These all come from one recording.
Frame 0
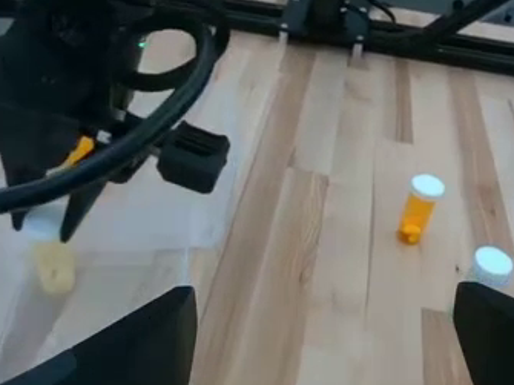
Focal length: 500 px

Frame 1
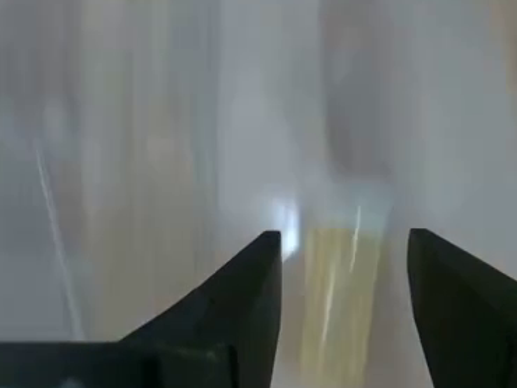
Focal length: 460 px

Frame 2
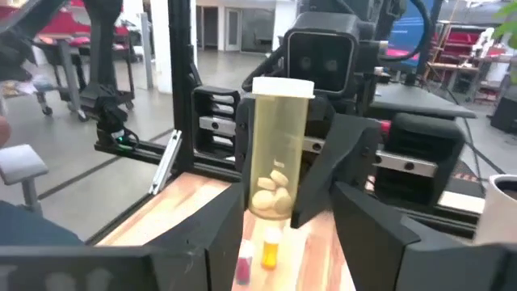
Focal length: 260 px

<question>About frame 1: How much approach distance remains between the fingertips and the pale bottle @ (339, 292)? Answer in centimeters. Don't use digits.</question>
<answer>five centimetres</answer>
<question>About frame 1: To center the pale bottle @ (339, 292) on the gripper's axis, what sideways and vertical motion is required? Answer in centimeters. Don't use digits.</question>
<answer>one centimetre to the right, five centimetres down</answer>
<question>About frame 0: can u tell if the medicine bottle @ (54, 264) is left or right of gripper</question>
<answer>left</answer>
